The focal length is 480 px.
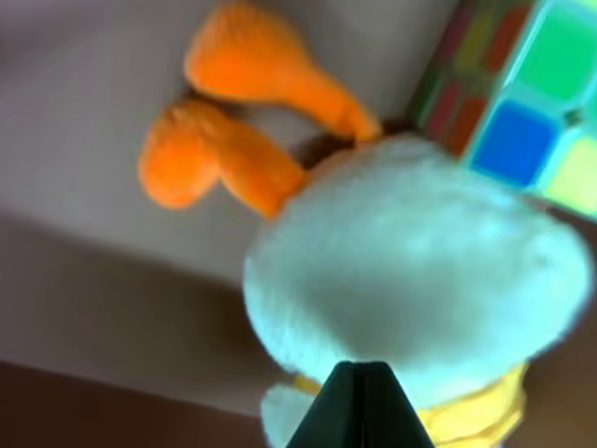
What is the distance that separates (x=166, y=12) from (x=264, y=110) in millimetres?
39

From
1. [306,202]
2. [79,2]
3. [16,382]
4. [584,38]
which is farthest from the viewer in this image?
[16,382]

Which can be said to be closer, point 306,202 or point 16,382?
point 306,202

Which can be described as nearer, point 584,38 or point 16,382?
point 584,38

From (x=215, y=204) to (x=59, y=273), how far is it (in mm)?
59

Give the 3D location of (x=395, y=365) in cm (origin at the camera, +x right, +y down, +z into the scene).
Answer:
(2.4, 3.4, 11.2)

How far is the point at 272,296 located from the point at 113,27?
0.299 ft

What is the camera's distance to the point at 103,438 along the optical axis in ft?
0.607

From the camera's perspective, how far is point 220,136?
134 mm

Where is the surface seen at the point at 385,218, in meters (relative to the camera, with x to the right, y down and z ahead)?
(0.021, -0.001, 0.111)

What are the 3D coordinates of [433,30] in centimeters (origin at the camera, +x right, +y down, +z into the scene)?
(4.2, -6.0, 14.2)

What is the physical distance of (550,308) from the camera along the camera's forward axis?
109 millimetres

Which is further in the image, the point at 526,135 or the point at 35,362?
the point at 35,362

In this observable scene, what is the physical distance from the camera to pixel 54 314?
7.01 inches

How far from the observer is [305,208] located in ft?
0.392

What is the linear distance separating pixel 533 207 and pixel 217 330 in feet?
0.396

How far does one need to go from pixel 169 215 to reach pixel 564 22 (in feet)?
0.420

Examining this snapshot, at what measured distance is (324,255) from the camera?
0.116m

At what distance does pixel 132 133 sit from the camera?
15.4 centimetres

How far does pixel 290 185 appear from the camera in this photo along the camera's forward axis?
127 mm

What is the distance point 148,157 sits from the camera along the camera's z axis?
0.475ft

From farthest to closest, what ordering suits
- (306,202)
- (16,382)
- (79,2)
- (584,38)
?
(16,382)
(79,2)
(306,202)
(584,38)

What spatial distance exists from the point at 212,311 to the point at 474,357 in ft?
0.326
